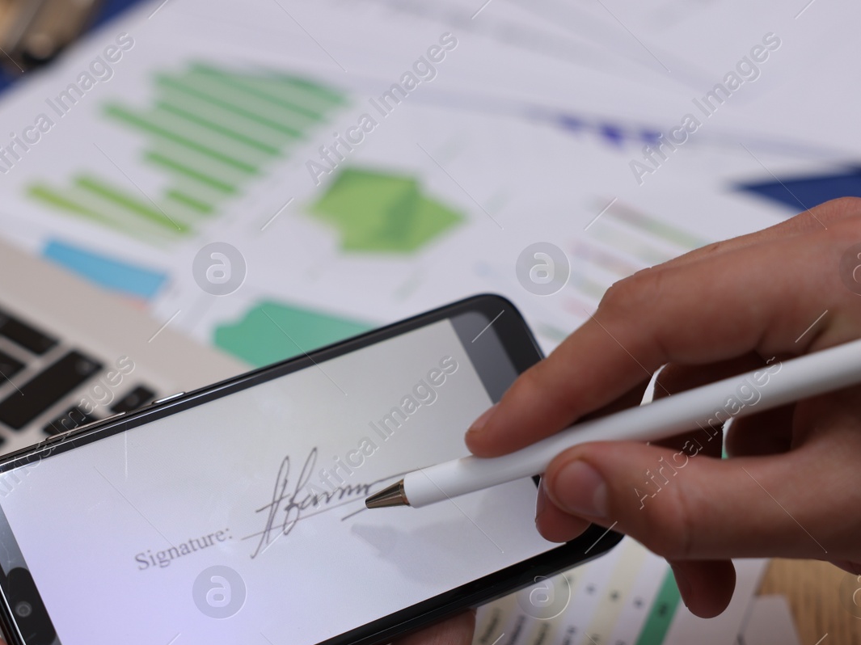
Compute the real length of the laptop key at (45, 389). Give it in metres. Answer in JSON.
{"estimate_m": 0.032}

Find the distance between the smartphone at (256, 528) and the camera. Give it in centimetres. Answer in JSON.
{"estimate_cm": 29.0}

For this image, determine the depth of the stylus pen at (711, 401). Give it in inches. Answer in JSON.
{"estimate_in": 10.1}

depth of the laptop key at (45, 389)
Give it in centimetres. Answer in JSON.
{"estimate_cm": 34.2}

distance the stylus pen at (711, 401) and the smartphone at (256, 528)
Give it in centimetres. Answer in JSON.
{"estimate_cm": 11.0}

